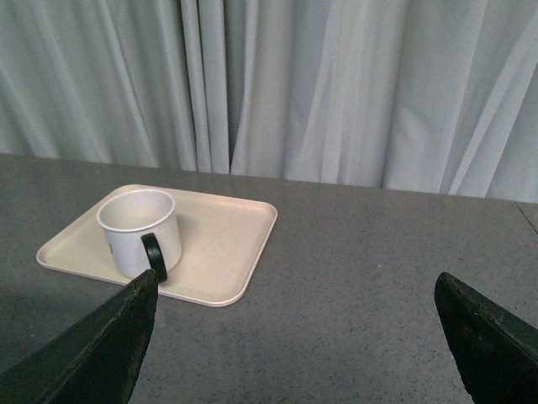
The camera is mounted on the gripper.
Measured against the mug located at 139,231 and the plate located at 227,243, the gripper tips sit closer to the mug.
